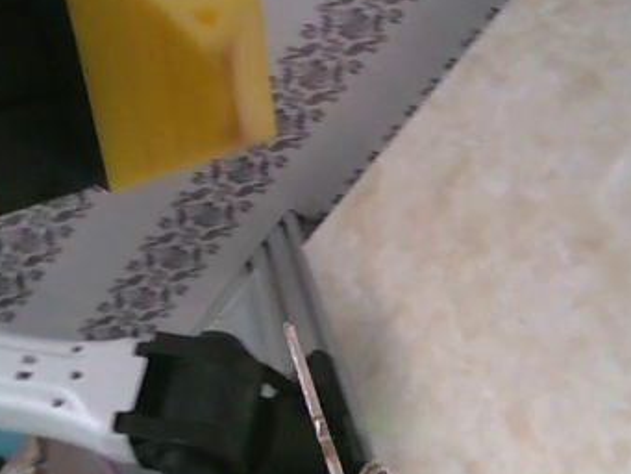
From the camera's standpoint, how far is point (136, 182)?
0.496ft

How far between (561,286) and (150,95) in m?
0.34

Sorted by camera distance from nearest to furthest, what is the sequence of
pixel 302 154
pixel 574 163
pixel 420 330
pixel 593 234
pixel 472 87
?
pixel 593 234
pixel 574 163
pixel 420 330
pixel 472 87
pixel 302 154

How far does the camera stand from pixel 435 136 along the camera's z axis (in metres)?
0.60

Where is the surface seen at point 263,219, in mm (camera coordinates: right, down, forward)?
(-53, -18, 762)

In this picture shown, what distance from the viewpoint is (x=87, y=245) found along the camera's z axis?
738 mm

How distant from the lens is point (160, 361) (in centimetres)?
43.7

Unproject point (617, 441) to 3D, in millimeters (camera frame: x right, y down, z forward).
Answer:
(144, 98, 339)

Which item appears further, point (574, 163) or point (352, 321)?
point (352, 321)

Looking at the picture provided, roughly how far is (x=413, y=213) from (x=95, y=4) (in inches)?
17.91

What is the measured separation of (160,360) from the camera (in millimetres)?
437

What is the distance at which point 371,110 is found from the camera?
724mm

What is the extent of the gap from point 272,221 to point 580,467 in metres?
0.47

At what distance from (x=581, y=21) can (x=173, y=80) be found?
0.47 m

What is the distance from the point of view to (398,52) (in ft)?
2.30

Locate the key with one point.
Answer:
(315,410)

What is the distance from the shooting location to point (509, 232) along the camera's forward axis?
0.47 meters

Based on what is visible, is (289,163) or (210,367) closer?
(210,367)
